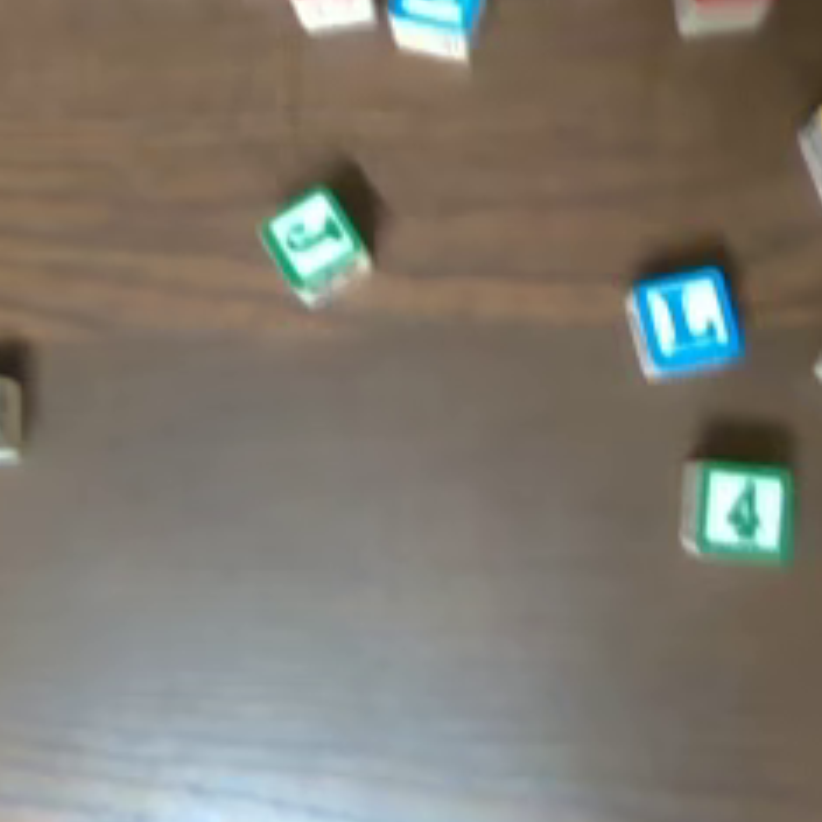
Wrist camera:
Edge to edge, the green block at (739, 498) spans 3 cm.
